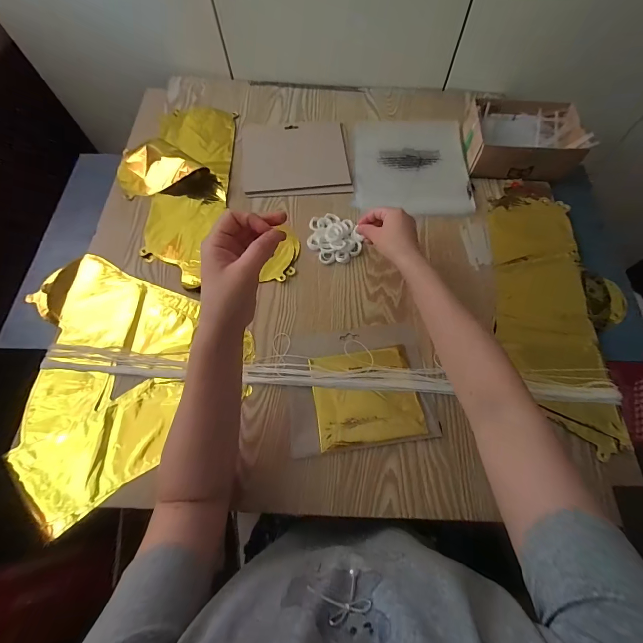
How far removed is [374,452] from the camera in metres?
0.43

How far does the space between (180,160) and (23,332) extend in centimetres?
38.0

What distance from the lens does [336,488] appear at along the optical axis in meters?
0.42

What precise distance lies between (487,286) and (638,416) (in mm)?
701

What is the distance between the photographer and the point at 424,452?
0.43 m

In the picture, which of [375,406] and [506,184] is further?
[506,184]

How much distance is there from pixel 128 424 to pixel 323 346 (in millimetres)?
278

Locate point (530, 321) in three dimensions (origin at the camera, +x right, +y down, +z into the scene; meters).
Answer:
(0.323, 0.000, 0.499)

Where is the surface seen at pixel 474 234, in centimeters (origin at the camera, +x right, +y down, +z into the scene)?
(26.5, -15.0, 55.6)

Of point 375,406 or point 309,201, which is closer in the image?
point 375,406

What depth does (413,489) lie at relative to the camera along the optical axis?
1.374ft

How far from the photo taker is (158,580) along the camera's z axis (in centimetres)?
26.3

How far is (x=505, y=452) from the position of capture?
0.32m

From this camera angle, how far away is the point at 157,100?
0.67m

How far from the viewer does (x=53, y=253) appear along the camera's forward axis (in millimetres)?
586

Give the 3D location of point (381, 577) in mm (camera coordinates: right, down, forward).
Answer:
(48, 202, 269)

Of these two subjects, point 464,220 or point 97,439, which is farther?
point 464,220

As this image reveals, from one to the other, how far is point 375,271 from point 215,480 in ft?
1.19

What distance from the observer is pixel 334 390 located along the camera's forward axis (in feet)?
1.50

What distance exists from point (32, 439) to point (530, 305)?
0.72m

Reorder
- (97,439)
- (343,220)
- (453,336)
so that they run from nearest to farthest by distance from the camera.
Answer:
1. (453,336)
2. (97,439)
3. (343,220)

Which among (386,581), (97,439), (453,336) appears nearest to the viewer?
(386,581)

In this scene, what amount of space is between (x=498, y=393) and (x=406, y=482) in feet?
0.56
